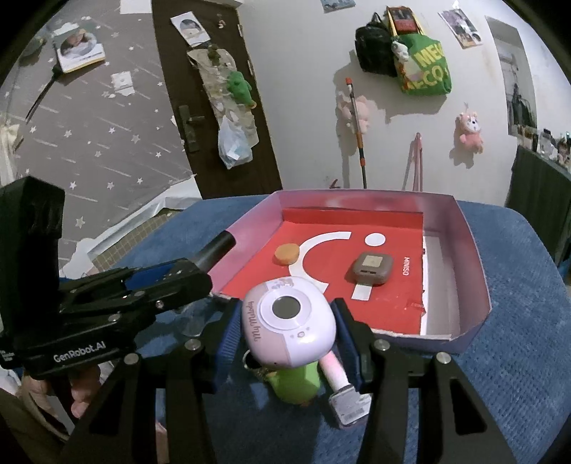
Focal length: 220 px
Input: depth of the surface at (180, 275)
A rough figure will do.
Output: 13 cm
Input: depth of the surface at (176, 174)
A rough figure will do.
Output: 84 cm
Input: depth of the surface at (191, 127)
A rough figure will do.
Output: 90 cm
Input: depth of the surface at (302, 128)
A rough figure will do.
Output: 138 cm
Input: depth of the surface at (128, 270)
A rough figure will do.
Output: 15 cm
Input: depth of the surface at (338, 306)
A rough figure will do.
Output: 11 cm
